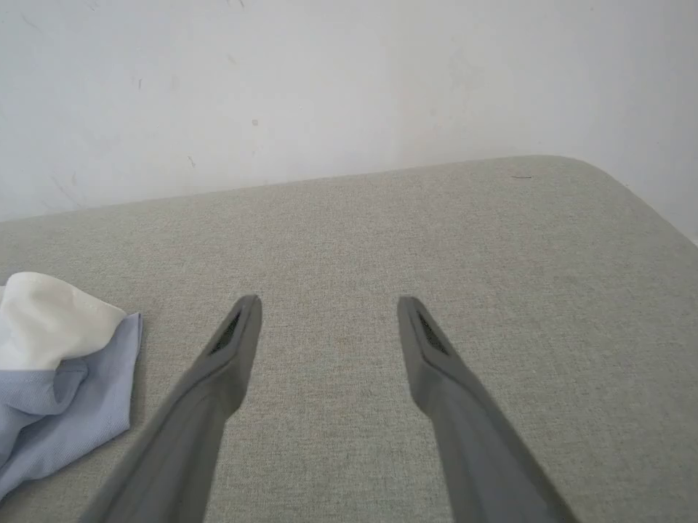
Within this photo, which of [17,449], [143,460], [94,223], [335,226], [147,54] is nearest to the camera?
[143,460]

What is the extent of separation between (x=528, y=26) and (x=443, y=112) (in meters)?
0.147

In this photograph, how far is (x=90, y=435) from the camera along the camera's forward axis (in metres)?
0.203

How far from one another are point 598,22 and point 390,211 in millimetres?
399

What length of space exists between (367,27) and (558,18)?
0.815ft

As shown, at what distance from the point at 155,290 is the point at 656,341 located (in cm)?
37.5

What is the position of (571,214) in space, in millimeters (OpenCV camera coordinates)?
(214, -45, 355)

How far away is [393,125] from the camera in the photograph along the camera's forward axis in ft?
1.827

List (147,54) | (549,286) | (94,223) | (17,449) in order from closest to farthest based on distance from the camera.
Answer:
(17,449) < (549,286) < (94,223) < (147,54)

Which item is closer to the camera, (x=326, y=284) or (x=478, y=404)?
(x=478, y=404)

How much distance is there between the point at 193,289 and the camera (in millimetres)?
297

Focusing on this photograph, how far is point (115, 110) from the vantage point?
0.531 m

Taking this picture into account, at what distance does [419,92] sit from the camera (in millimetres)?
525

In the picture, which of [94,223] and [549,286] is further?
[94,223]

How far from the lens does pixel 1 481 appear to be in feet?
0.596

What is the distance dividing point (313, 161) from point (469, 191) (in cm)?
28.7

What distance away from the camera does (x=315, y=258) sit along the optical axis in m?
0.317

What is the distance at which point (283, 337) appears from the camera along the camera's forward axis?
25.4 cm

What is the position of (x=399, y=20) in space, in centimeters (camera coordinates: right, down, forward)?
(6.5, -31.4, 46.4)

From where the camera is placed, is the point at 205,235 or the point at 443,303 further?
the point at 205,235

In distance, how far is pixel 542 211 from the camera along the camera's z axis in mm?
360

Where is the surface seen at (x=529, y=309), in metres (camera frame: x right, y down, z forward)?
(0.128, 0.035, 0.261)

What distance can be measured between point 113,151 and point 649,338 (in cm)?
72.2
